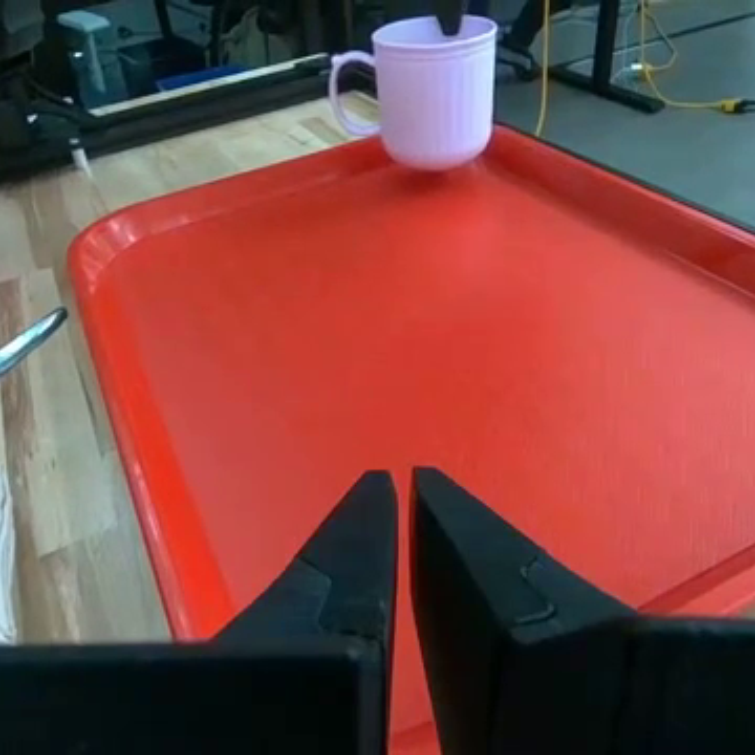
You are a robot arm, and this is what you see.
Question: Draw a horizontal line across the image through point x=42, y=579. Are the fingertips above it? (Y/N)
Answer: Y.

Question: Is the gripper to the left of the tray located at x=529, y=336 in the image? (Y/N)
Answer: Y.

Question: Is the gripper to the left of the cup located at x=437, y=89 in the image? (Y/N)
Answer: Y.

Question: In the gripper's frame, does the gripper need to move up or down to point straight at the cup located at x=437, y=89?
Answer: For pointing at the cup located at x=437, y=89, the required vertical shift in gripper coordinates is up.

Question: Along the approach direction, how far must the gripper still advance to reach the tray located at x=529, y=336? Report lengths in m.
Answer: Looking down the gripper's axis, the fingertips are behind the tray located at x=529, y=336 by 0.253 m.

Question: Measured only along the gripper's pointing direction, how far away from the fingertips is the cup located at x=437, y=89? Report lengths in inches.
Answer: Projected onto the approach axis, the distance from the fingertips to the cup located at x=437, y=89 comes to 16.0 in.

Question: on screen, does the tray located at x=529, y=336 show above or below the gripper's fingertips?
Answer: In the photo, the tray located at x=529, y=336 is above the gripper's fingertips.

